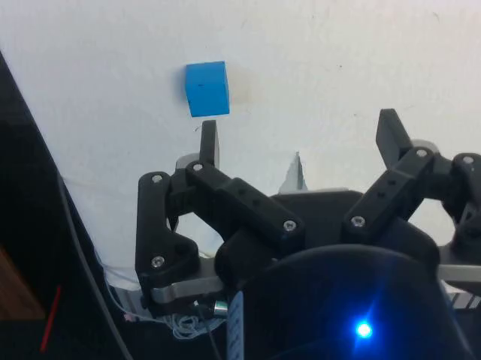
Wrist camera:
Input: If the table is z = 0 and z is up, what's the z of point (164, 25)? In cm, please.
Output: 0.0 cm.
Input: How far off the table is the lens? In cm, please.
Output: 53.2 cm.
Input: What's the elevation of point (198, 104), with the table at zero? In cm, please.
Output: 5.1 cm.
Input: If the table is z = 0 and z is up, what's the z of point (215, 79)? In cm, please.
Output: 4.4 cm.
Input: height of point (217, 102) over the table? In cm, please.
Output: 5.1 cm.
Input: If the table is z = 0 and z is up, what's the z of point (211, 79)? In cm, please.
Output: 4.4 cm.
